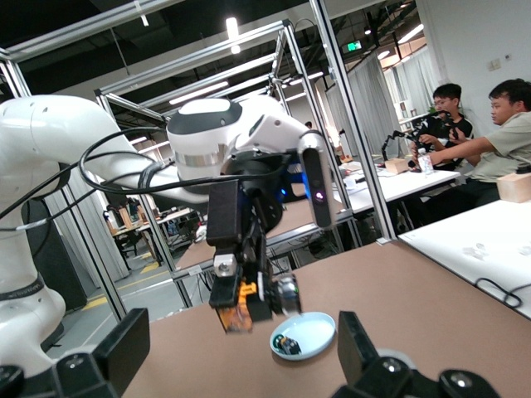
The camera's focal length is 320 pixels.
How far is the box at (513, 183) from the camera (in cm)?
136.0
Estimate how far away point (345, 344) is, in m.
0.133
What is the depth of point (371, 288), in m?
1.010
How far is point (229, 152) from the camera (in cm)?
40.9
